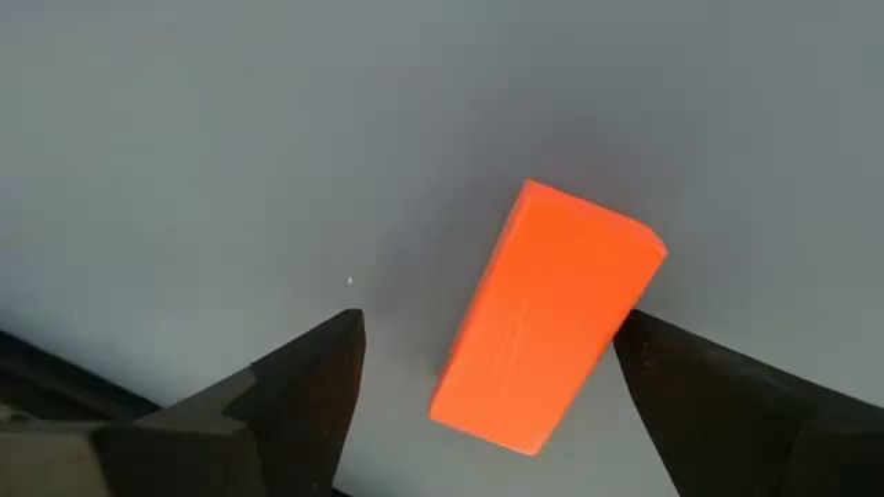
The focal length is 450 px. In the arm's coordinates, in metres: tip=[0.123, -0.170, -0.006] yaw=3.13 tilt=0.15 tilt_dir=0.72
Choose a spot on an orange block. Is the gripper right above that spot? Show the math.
Orange block: at (578, 256)
Spot straight below the gripper: (487, 330)
Gap right in the image: about 0.019 m
Gap up in the image: about 0.022 m
Image right, in the arm's axes = (cos(yaw), sin(yaw)) = (cos(3.13), sin(3.13)) = (-1.000, 0.012)
Image up, in the arm's axes = (-sin(yaw), cos(yaw)) = (-0.012, -1.000)
Move = gap right * image right + gap up * image up = 0.019 * (-1.000, 0.012) + 0.022 * (-0.012, -1.000) = (-0.019, -0.022) m
Target = tip + move = (0.123, -0.170) + (-0.019, -0.022) = (0.104, -0.192) m
Distance to move = sqrt((-0.019)^2 + (-0.022)^2) = 0.029 m
Lined up (within 0.02 m)? 0.029 >= 0.02, so no
